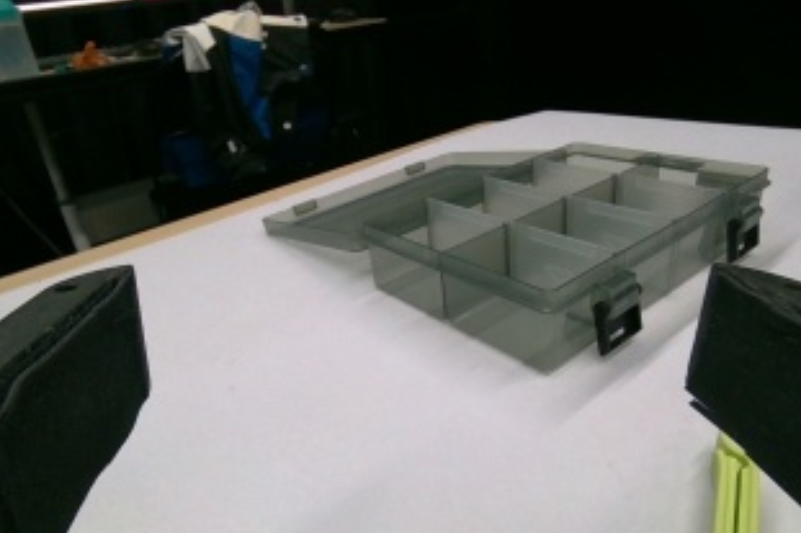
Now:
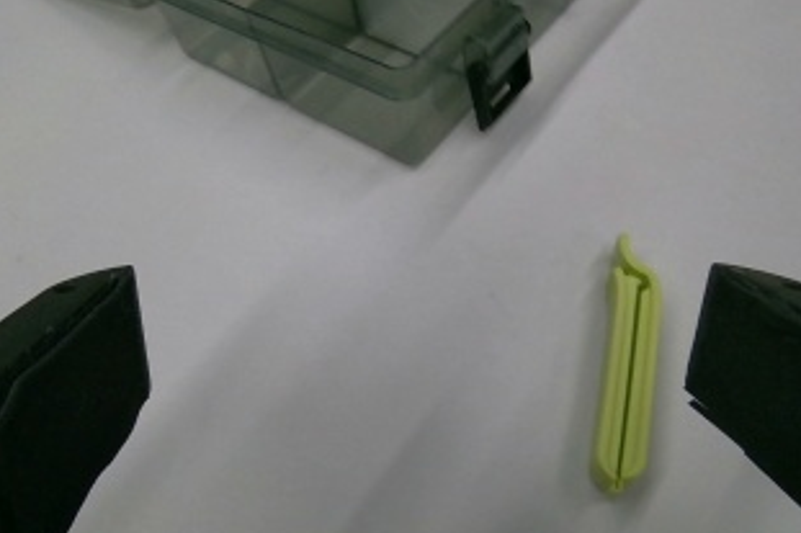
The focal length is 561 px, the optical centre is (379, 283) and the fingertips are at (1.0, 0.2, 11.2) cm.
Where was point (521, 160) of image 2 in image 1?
[634, 380]
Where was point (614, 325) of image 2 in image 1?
[718, 492]
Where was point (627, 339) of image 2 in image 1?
[731, 501]
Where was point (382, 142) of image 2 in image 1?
[523, 353]
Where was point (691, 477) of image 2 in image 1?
out of view
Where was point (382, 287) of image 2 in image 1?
[516, 447]
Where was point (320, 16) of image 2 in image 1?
[482, 273]
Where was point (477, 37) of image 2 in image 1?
[603, 285]
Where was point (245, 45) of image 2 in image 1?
[432, 279]
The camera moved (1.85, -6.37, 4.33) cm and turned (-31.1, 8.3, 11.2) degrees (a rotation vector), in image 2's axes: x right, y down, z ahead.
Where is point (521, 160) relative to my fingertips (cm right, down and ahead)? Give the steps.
In image 1: (634, 380)
Lens distortion: small
With the camera's turn undone = (634, 380) rotated by (31.1, -8.3, -11.2) degrees = (539, 22)
Disparity in y = 22 - 160 = -138 px
Pixels from centre = 22 - 283 = -261 px
Depth = (focal length * move down - pixels from centre * move ahead) / disparity = (561 * (-6.37) - (-261) * 4.33) / (-138) = (-3573.57 - (-1130.13)) / (-138) = -2443.44 / (-138) = 17.7 cm
Right of the camera = (x - centre x) * depth / focal length = (521 - 379) * 17.7 / 561 = 4.5 cm
Down from the camera = (y - centre y) * depth / focal length = (160 - 283) * 17.7 / 561 = -3.9 cm
From the fingertips = (right, down, depth) - fingertips = (4.5, -3.9, 17.7) - (1.0, 0.2, 11.2) = (3.5, -4.1, 6.5) cm
Between the fingers? no
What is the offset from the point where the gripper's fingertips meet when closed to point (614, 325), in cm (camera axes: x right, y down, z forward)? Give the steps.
In image 1: (718, 492)
Lens distortion: small
With the camera's turn undone = (718, 492) rotated by (31.1, -8.3, -11.2) degrees = (612, 119)
Disparity in y = 119 - 325 = -206 px
Pixels from centre = 119 - 283 = -164 px
Depth = (focal length * move down - pixels from centre * move ahead) / disparity = (561 * (-6.37) - (-164) * 4.33) / (-206) = (-3573.57 - (-710.12)) / (-206) = -2863.45 / (-206) = 13.9 cm
Right of the camera = (x - centre x) * depth / focal length = (614 - 379) * 13.9 / 561 = 5.8 cm
Down from the camera = (y - centre y) * depth / focal length = (325 - 283) * 13.9 / 561 = 1.0 cm
From the fingertips = (right, down, depth) - fingertips = (5.8, 1.0, 13.9) - (1.0, 0.2, 11.2) = (4.8, 0.8, 2.7) cm
Between the fingers? no
